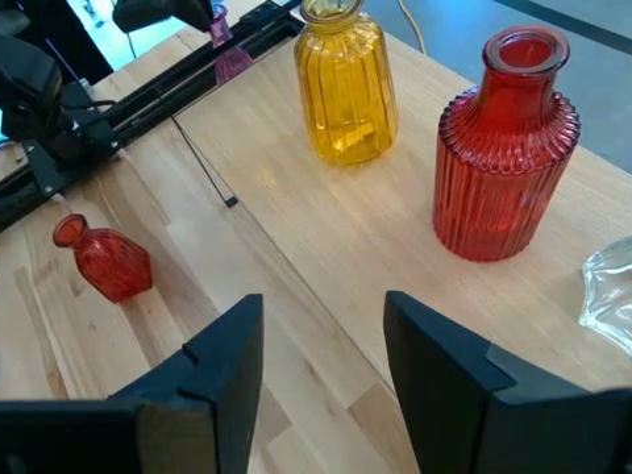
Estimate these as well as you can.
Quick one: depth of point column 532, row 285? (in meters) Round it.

The camera is 0.25m from point column 532, row 285.

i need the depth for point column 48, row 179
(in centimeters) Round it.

56cm, roughly.

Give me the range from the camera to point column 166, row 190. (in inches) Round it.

Approximately 21in.

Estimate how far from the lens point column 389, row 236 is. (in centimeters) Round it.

The depth is 28cm.

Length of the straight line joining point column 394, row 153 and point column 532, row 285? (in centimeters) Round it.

My estimate is 13cm.

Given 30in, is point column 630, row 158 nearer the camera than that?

No.

